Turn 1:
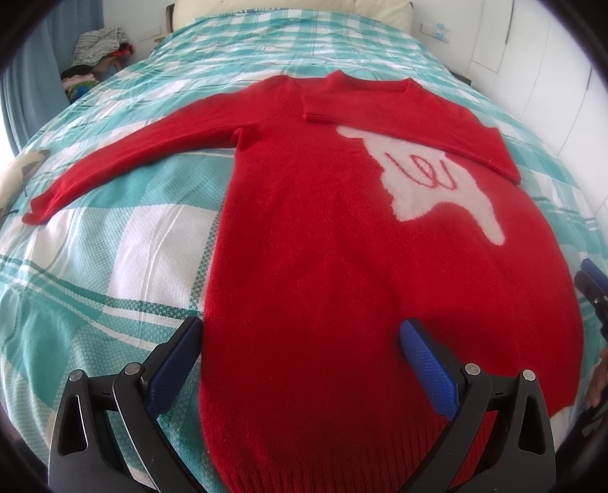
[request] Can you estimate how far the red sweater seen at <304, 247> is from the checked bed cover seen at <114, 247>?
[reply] 137 mm.
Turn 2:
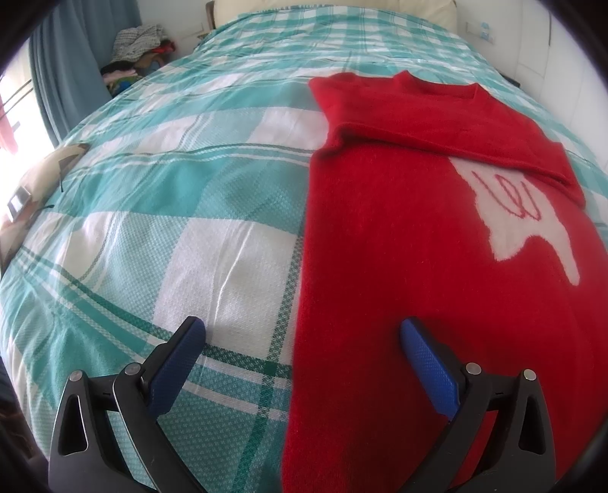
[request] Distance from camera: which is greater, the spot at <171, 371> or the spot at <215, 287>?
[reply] The spot at <215, 287>.
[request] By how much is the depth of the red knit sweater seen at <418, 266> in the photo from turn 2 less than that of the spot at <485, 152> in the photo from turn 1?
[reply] 114 mm.
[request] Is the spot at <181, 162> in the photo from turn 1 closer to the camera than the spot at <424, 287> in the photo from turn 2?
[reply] No.
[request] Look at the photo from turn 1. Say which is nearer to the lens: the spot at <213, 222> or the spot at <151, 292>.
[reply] The spot at <151, 292>.
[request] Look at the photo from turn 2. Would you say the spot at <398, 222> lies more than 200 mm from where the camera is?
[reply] No.
